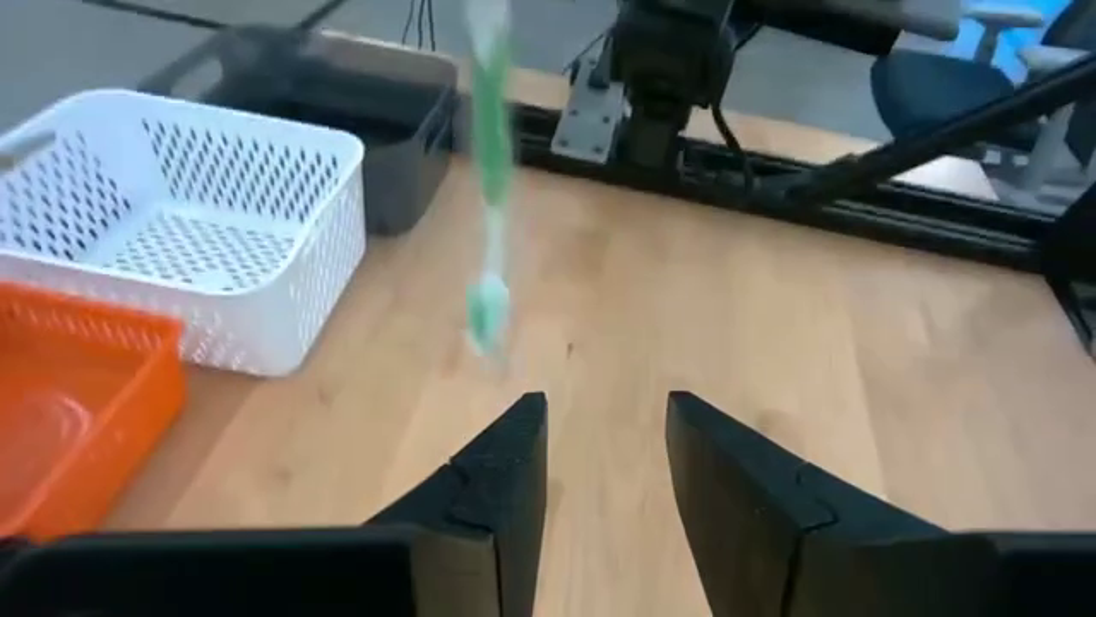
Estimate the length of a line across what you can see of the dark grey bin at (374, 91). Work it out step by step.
Actual span: about 20.8 cm
Edges: (224, 31), (446, 169)
Span in pixels = sqrt((446 - 224)^2 + (169 - 31)^2) = 261 px
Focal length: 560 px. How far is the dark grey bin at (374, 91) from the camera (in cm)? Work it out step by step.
Distance from the camera = focal length * actual span / span in pixels = 560 * 20.8 / 261 = 44.6 cm
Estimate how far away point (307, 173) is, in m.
0.376
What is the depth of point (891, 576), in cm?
4.6
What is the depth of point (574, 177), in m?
0.495
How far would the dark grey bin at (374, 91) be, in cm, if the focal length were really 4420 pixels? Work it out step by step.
Distance from the camera = focal length * actual span / span in pixels = 4420 * 20.8 / 261 = 352.2 cm
